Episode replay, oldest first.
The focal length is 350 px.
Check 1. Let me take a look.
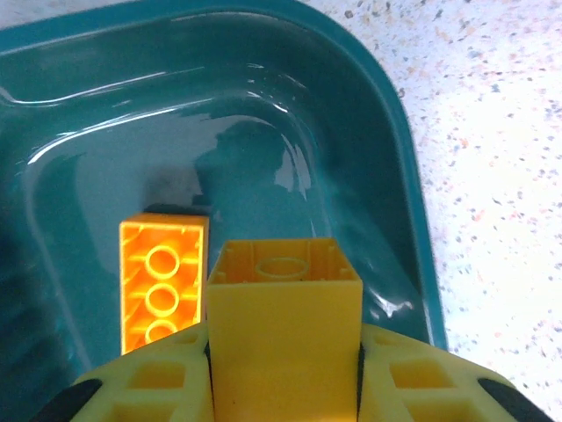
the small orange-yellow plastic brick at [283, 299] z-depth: 70 mm.
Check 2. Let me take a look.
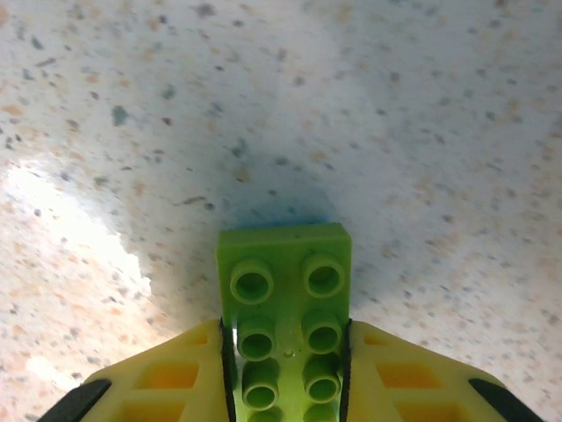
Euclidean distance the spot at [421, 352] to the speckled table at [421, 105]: 58 mm.
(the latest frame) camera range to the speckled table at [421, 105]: 86 mm.
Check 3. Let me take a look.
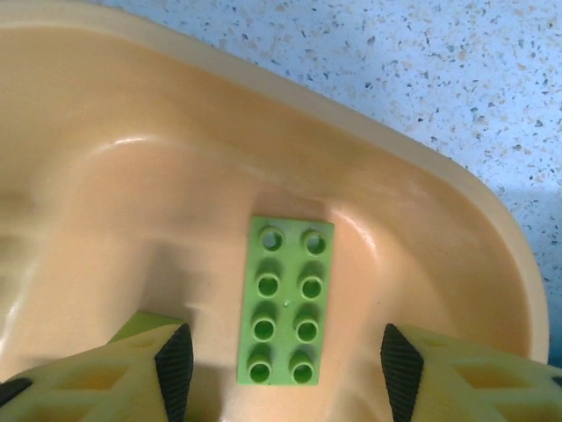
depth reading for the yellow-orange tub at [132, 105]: 108 mm.
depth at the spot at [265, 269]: 131 mm.
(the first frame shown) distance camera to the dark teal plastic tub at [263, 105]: 148 mm.
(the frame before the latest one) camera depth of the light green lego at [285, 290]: 80 mm.
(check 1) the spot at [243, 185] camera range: 155 mm.
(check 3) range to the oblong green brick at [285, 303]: 134 mm.
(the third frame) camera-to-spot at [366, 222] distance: 137 mm.
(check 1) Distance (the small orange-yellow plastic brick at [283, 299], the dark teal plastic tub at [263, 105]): 101 mm.
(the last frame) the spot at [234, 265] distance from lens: 134 mm.
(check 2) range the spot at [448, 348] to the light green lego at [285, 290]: 76 mm.
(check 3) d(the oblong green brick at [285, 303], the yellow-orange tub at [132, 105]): 89 mm.
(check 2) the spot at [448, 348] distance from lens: 120 mm.
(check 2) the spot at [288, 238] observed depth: 78 mm.
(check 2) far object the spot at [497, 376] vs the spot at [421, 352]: The spot at [497, 376].
